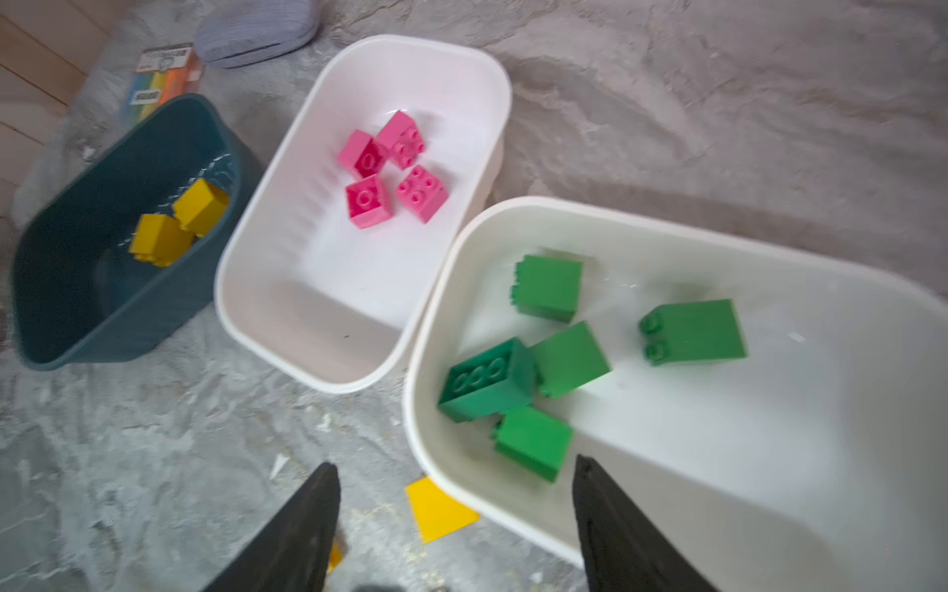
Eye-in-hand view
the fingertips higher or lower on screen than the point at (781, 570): higher
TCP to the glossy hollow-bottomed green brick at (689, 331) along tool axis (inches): 3.8
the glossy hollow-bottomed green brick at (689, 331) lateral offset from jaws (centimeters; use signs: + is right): 14.1
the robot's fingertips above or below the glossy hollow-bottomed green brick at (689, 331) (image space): below
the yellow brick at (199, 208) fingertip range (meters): 0.343
